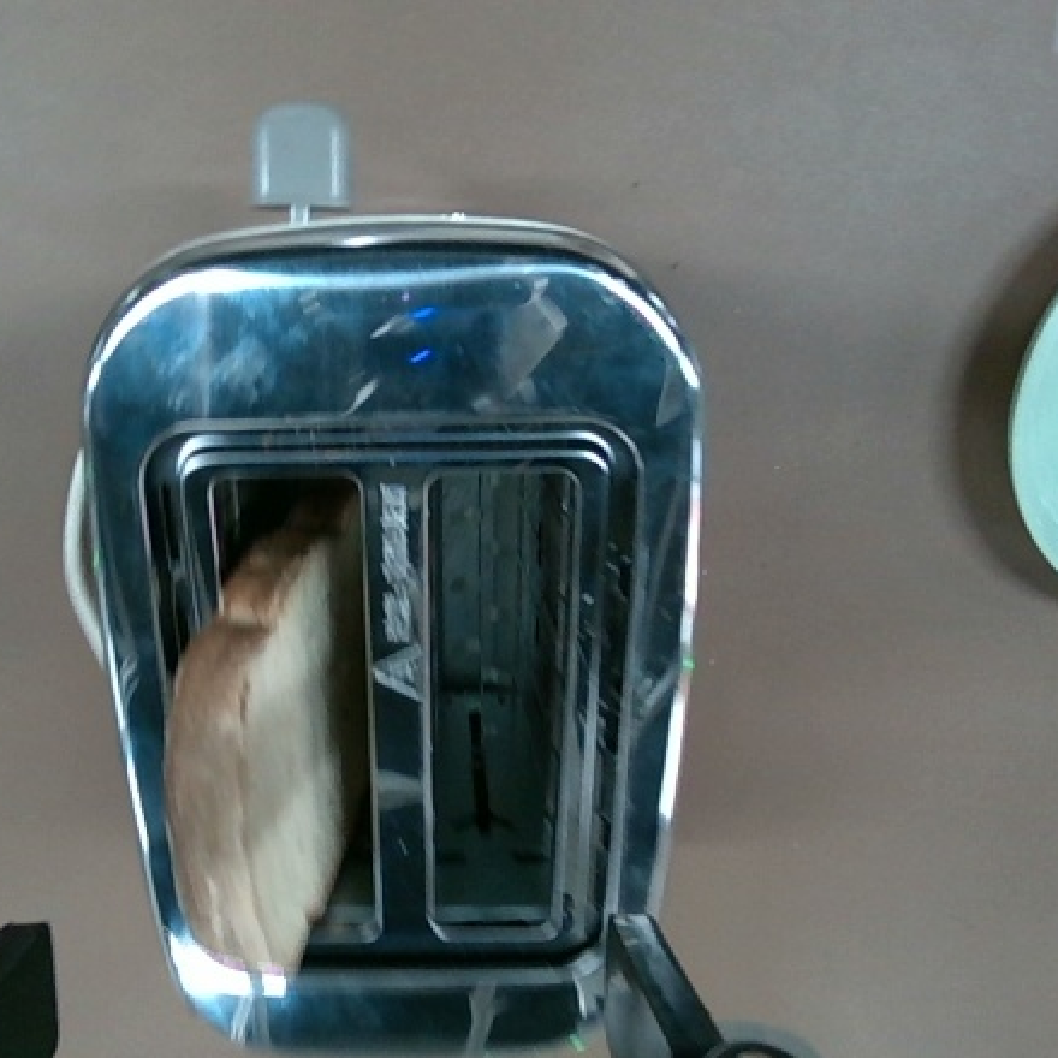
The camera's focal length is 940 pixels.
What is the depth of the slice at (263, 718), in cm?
23.5
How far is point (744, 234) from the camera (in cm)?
36.9
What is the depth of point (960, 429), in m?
0.393
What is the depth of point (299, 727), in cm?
23.3
